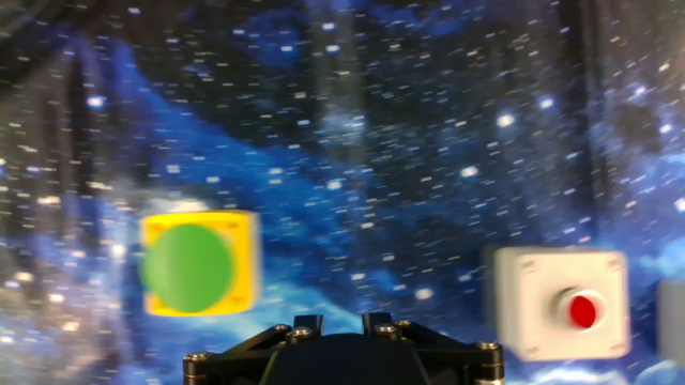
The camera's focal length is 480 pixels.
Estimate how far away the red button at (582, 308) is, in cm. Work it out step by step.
Actual size ≈ 2.1 cm
Opposite edges: (582, 296), (582, 327)
Size in pixels = 327 - 296 = 31 px
Distance = focal length * actual size / size in pixels = 480 * 2.1 / 31 = 32.5 cm
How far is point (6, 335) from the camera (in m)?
0.408
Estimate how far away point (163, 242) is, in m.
0.327
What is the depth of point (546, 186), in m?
0.418
